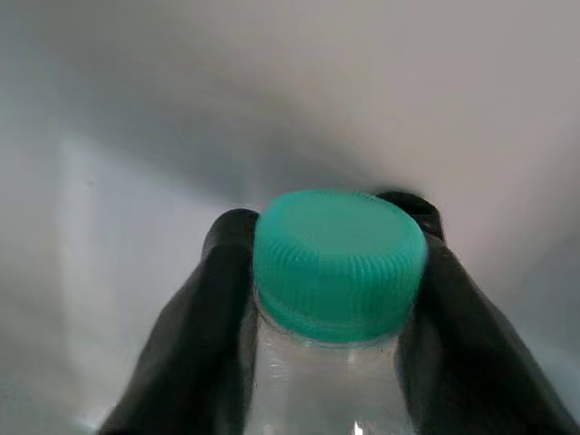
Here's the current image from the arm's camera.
the spot at pixel (307,130) to the green-capped bottle at (337,299) depth separation: 0.024 metres.
point-to-point distance the green-capped bottle at (337,299)–the spot at pixel (220,158): 0.049 metres.
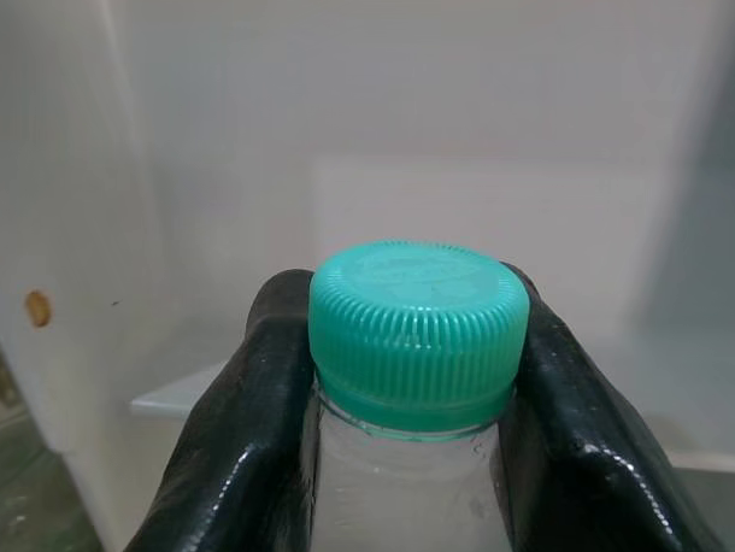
point-to-point distance the spot at pixel (452,275)–the teal cap at (418,317): 0.012 metres.
